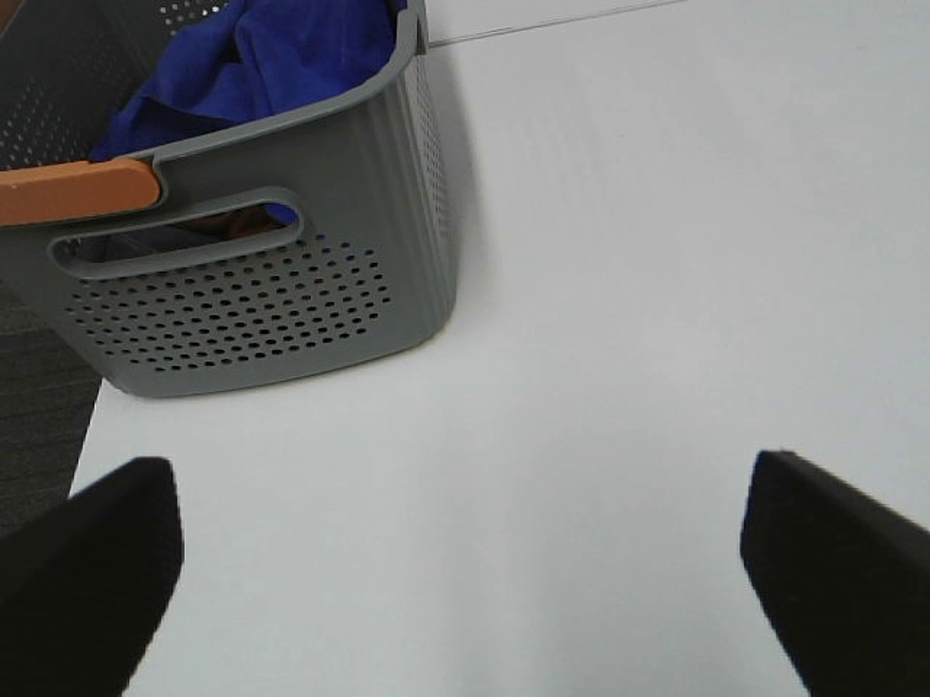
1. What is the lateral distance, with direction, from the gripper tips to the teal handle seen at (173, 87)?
not found
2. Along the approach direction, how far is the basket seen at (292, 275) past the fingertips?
10.4 inches
